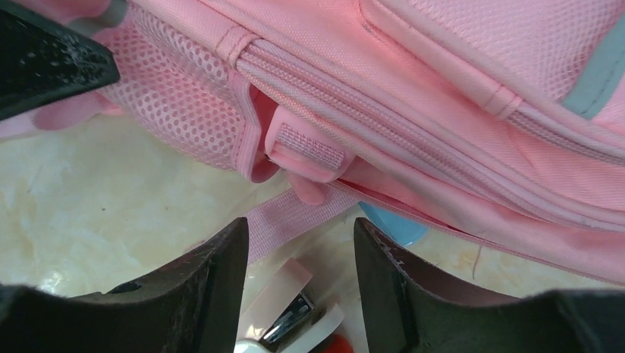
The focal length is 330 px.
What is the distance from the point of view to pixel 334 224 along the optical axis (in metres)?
0.19

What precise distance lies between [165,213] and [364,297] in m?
0.13

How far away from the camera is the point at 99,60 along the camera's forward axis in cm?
11.0

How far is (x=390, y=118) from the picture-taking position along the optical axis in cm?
10.8

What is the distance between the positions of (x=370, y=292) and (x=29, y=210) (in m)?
0.21

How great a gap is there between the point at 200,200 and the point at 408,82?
0.14 m

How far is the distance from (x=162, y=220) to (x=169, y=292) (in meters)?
0.14

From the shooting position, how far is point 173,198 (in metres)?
0.20

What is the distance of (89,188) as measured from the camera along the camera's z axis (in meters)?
0.20

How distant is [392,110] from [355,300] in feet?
0.39

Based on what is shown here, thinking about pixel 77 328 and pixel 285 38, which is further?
pixel 285 38

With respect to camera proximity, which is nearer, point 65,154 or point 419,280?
point 419,280

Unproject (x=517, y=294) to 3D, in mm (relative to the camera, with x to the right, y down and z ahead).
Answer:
(114, 66, 181)

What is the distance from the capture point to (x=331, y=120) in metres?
0.11

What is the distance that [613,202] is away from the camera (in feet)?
0.36

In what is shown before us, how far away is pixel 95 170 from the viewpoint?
0.20m

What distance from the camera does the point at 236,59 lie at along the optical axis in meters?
0.11

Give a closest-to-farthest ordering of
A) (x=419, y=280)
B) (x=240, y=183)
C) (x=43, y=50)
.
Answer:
(x=419, y=280) → (x=43, y=50) → (x=240, y=183)

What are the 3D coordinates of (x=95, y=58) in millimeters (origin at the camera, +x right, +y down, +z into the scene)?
(-73, -40, 109)

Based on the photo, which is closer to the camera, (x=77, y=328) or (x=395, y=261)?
(x=77, y=328)

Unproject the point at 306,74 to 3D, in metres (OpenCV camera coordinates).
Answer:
(-0.002, -0.034, 0.109)

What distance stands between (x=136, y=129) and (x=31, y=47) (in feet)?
0.34

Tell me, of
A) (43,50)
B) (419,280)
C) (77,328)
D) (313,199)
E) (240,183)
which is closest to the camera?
(77,328)
